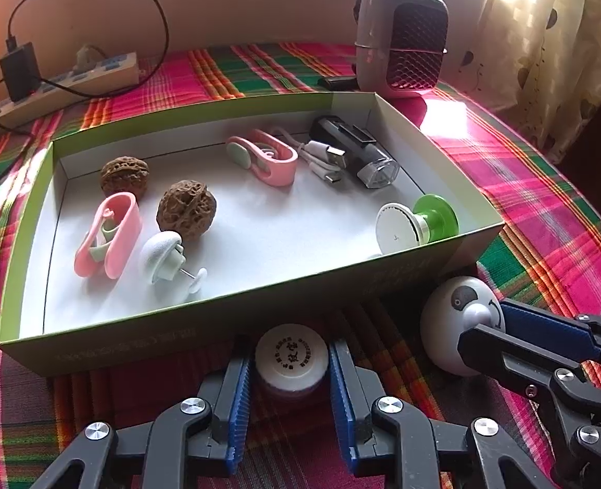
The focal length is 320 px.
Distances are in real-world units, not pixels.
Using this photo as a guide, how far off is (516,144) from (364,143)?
25.4 cm

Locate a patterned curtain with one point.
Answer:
(565, 23)

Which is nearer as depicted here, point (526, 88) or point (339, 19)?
point (339, 19)

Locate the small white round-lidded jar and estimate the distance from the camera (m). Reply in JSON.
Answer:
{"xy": [292, 358], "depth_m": 0.106}

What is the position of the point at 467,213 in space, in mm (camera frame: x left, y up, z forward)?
(-99, 19, 171)

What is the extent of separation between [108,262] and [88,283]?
22 millimetres

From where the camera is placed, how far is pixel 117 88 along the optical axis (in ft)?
0.958

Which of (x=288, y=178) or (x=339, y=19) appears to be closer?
(x=288, y=178)

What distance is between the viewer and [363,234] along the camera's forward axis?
0.573ft

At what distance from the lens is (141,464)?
2.31 inches

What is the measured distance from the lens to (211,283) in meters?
0.144

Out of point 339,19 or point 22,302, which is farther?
point 339,19

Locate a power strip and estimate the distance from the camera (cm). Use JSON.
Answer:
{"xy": [71, 83], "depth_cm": 26.1}

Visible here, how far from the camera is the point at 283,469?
96 millimetres

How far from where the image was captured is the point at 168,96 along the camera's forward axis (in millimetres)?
273

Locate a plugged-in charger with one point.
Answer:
(20,71)

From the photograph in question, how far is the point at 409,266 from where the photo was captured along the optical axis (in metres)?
0.133

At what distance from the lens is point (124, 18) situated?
0.318 meters

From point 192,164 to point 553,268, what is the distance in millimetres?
265

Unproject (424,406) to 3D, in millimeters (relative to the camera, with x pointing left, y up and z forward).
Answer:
(-53, -68, 117)

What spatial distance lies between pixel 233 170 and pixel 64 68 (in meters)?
0.390
